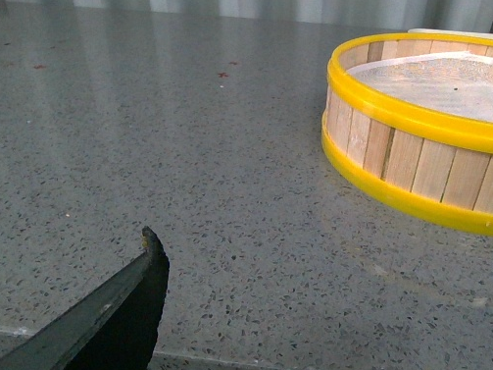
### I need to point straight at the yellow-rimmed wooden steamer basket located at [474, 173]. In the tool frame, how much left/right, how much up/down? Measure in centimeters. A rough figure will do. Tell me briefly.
Move the gripper 9 cm right and 3 cm down.

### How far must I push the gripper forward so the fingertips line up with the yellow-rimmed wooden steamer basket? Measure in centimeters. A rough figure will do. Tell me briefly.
Looks like 11 cm.

